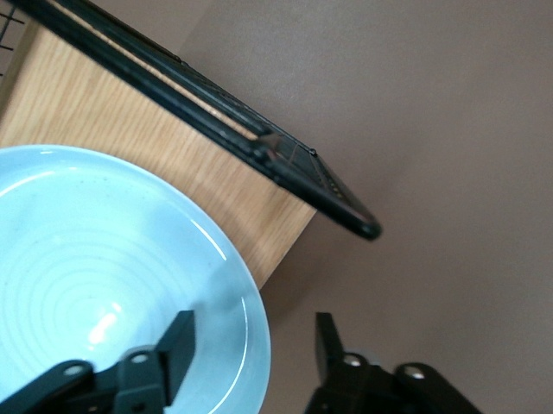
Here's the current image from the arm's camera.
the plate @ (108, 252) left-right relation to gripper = Left
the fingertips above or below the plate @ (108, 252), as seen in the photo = Below
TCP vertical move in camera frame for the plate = Up
